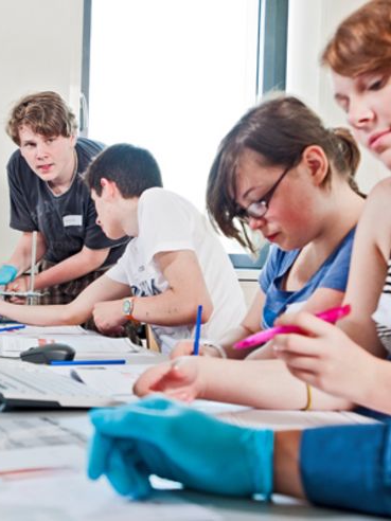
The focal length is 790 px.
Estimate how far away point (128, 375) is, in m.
1.253
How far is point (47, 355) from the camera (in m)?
1.510
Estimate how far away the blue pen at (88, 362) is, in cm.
154.1
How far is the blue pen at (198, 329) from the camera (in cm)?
156.8
